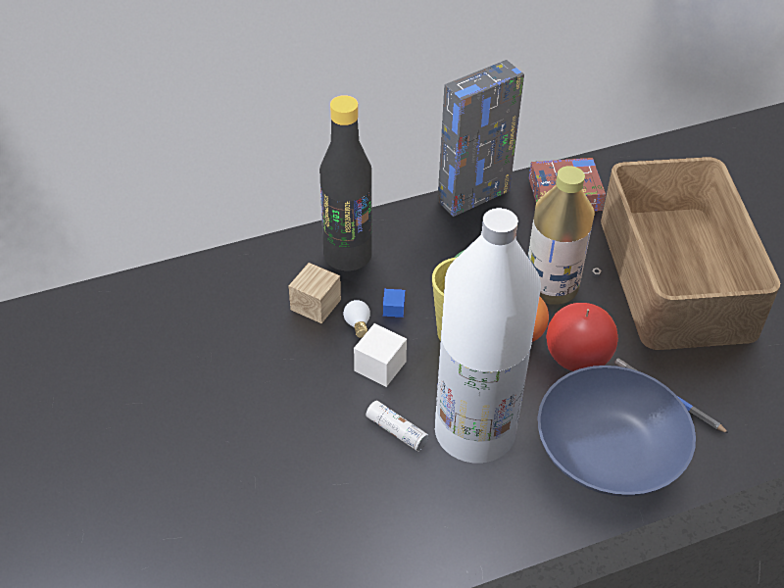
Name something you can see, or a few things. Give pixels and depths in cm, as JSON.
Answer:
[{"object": "box", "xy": [478, 136], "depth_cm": 131.9}, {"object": "bottle", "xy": [562, 236], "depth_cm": 121.3}]

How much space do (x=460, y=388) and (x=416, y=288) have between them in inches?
10.66

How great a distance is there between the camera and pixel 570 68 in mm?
2636

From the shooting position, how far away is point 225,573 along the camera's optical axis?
3.458 ft

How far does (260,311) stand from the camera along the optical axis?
128.3 cm

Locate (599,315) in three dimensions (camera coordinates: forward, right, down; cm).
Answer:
(119.1, 22.7, 2.3)

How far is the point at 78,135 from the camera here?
244.1 centimetres

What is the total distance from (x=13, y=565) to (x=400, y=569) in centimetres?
37.6

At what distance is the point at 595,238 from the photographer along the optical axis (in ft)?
4.502

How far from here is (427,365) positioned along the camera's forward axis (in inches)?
48.48

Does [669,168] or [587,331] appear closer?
[587,331]

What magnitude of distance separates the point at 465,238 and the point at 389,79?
1306 millimetres

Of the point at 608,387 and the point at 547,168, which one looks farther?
the point at 547,168

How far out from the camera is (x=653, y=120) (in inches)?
98.61

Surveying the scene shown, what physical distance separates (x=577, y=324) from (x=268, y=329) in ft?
1.167

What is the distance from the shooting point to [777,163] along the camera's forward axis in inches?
58.07

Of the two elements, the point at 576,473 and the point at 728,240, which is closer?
the point at 576,473

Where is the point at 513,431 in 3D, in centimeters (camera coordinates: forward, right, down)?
(113.3, 12.6, 14.3)
